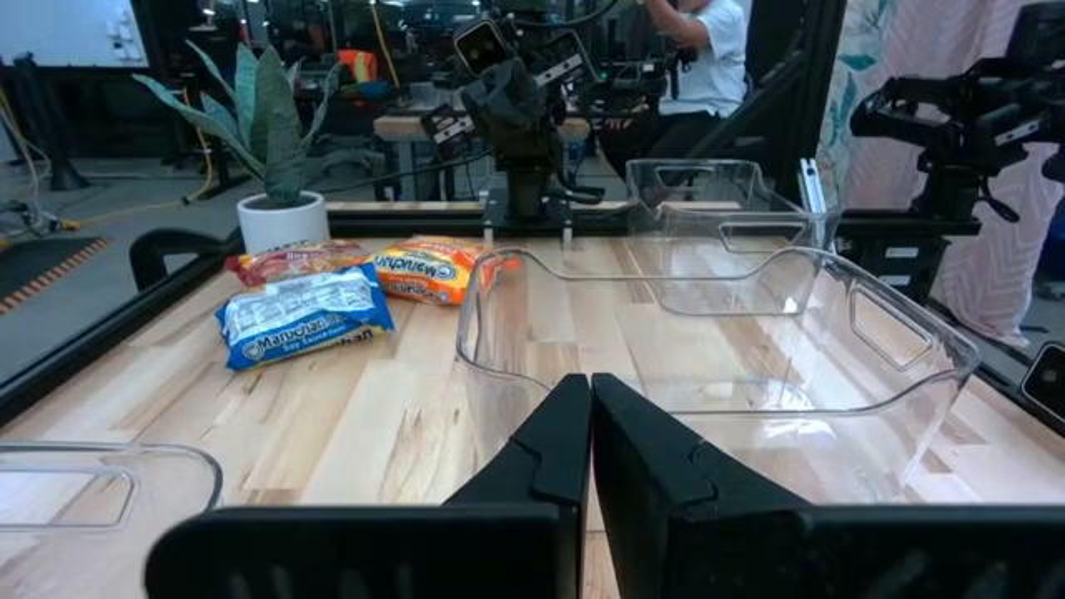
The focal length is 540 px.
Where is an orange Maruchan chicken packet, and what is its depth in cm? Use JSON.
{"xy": [426, 265], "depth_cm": 56.7}
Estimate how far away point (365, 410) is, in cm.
40.9
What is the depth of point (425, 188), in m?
2.381
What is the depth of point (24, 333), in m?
2.273
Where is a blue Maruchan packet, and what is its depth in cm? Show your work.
Pixel: (308, 313)
Endpoints: (223, 334), (382, 295)
Size in the image = sqrt((382 - 223)**2 + (334 - 295)**2) = 164 px
Physical size ~ 13.7 cm
Depth = focal length * physical size / size in the image = 540 * 13.7 / 164 = 45.1 cm
